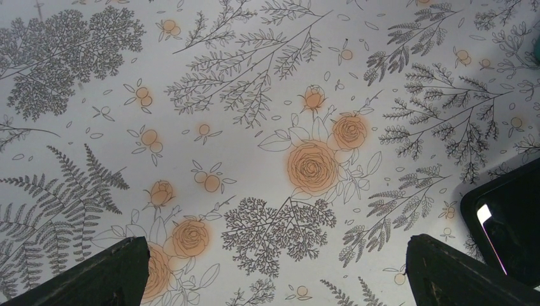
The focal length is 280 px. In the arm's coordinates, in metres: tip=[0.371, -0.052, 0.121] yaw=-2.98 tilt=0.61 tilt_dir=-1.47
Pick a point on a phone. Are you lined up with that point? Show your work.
Phone: pixel (501, 204)
Going straight down, the gripper lands at: (271, 224)
Gap right in the picture: about 0.176 m
Gap up in the picture: about 0.011 m
Picture right, in the arm's axes = (cos(yaw), sin(yaw)) = (cos(-2.98), sin(-2.98)) = (-0.987, -0.161)
Picture up, in the arm's axes = (-sin(yaw), cos(yaw)) = (0.161, -0.987)
Move = gap right * picture right + gap up * picture up = 0.176 * (-0.987, -0.161) + 0.011 * (0.161, -0.987) = (-0.172, -0.039) m
New position = tip + move = (0.371, -0.052) + (-0.172, -0.039) = (0.199, -0.091) m
Length of the move = sqrt((-0.172)^2 + (-0.039)^2) = 0.176 m
Lined up (within 0.02 m)? 0.176 >= 0.02, so no
